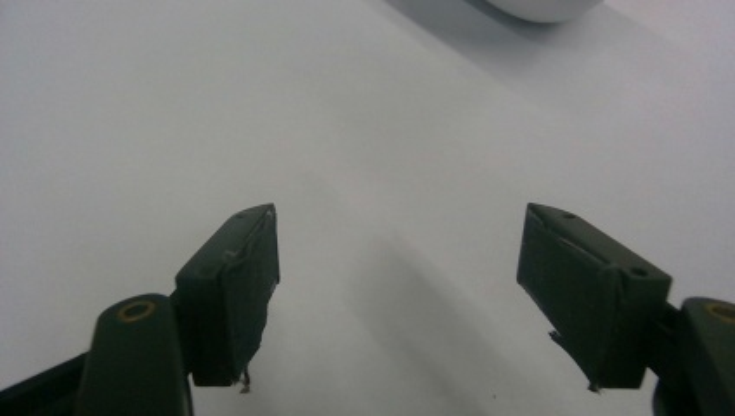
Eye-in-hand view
### Quick one: depth of the point at 297,347?
(A) 13.0 centimetres
(B) 21.5 centimetres
(C) 7.9 centimetres
A

### Which is the closer of the two, the point at 25,94 or the point at 411,293?
(A) the point at 25,94
(B) the point at 411,293
B

### Along the viewing direction, how far away is the point at 661,318?
(A) 6.6 centimetres
(B) 3.6 centimetres
(C) 22.0 centimetres
(D) 12.0 centimetres
A

### So how far away from us is the point at 687,259 in this picture?
(A) 9.3 centimetres
(B) 14.9 centimetres
B

### At what distance from the camera does the point at 99,224 appear?
(A) 14.6 centimetres
(B) 31.6 centimetres
A

### What's the distance between the point at 661,318 and the point at 411,293?
(A) 8.2 centimetres
(B) 14.4 centimetres
A

